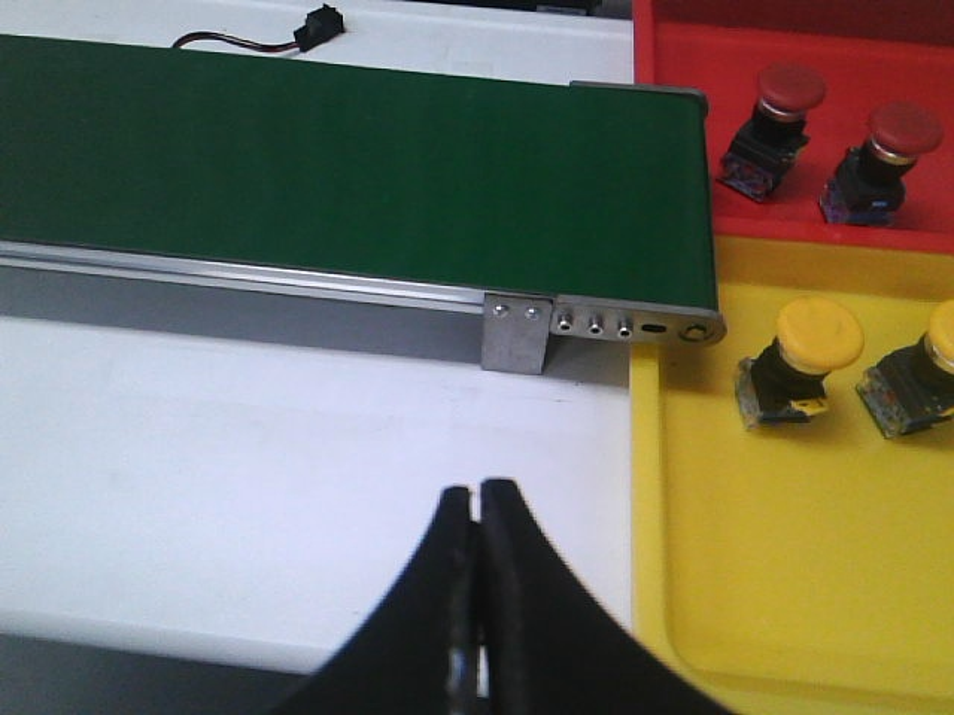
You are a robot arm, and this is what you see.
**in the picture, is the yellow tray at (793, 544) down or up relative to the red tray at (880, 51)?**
Down

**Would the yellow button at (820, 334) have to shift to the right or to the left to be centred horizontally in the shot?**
Left

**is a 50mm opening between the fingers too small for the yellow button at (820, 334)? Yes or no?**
No

